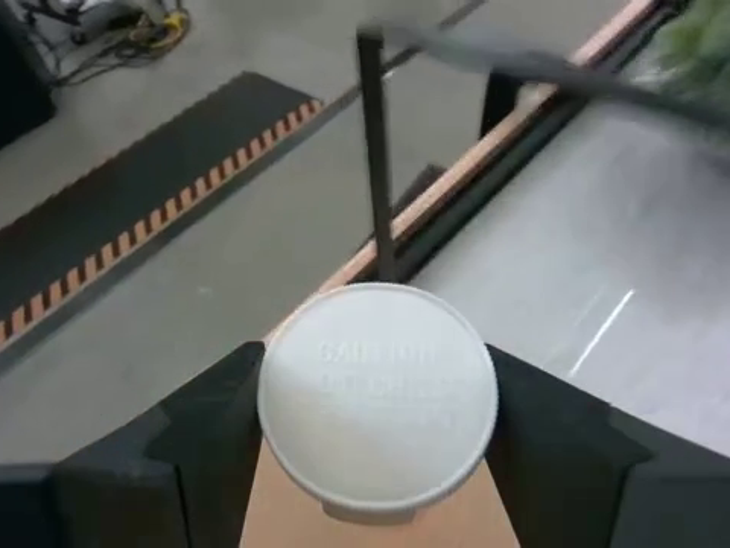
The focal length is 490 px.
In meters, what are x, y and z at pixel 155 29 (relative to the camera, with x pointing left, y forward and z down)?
(1.010, 2.297, -1.179)

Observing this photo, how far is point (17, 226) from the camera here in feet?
5.034

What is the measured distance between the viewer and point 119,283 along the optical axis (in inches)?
53.14

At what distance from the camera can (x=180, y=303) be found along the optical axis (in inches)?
50.35

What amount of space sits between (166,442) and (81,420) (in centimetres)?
125.0

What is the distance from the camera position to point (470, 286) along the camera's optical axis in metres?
0.317

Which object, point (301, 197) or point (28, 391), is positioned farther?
point (301, 197)

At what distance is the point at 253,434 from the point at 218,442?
0.019 meters

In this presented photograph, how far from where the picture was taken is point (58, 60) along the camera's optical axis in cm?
219.4

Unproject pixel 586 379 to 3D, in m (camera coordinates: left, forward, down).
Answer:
(-0.117, 0.271, 0.056)

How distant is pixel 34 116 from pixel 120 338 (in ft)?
3.862

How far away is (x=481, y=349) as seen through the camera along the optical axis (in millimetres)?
94

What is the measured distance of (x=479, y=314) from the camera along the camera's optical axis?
0.303 meters

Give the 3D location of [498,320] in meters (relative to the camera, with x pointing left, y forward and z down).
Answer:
(-0.078, 0.300, 0.028)

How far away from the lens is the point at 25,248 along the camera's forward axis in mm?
1459

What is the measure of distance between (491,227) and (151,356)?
106.5 centimetres

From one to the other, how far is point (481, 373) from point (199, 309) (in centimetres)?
125.7

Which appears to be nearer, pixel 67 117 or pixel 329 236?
pixel 329 236

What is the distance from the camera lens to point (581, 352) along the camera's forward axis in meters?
0.281

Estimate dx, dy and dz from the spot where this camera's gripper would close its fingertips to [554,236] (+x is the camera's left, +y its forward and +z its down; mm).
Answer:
(-122, 224, -44)

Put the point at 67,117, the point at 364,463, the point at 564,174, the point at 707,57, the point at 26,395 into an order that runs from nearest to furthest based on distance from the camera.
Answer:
1. the point at 364,463
2. the point at 707,57
3. the point at 564,174
4. the point at 26,395
5. the point at 67,117

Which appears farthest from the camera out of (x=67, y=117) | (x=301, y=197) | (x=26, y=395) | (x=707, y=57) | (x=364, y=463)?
(x=67, y=117)

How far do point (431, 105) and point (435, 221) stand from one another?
1.451 metres

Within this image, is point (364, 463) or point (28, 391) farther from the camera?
point (28, 391)

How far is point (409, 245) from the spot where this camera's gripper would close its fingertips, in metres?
0.224

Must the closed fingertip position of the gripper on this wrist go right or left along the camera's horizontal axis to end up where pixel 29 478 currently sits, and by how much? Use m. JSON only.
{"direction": "left", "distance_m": 0.025}

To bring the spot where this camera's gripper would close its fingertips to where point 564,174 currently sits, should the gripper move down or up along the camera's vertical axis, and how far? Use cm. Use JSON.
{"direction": "up", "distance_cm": 9.2}
